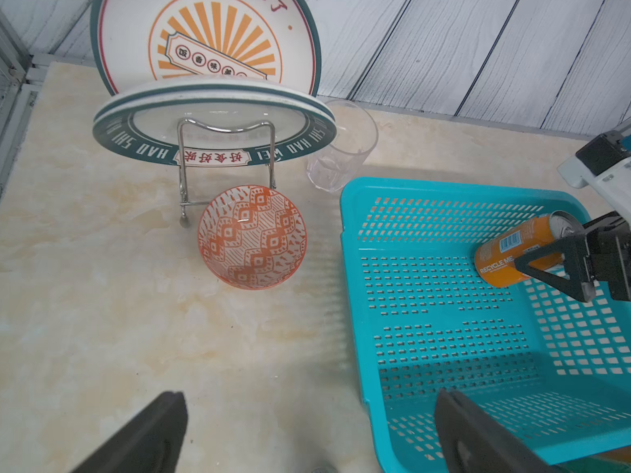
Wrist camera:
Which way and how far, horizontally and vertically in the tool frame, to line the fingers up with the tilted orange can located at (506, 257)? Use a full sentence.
The alignment correction needed for the tilted orange can located at (506, 257) in the gripper's own frame is 26.6 centimeters right and 8.6 centimeters down.
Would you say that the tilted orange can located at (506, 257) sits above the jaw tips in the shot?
Yes.
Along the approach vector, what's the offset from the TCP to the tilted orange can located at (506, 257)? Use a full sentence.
The approach depth from the fingertips to the tilted orange can located at (506, 257) is about 24.8 centimeters.
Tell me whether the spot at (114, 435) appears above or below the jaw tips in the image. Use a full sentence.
In the image, the spot at (114, 435) is below the jaw tips.
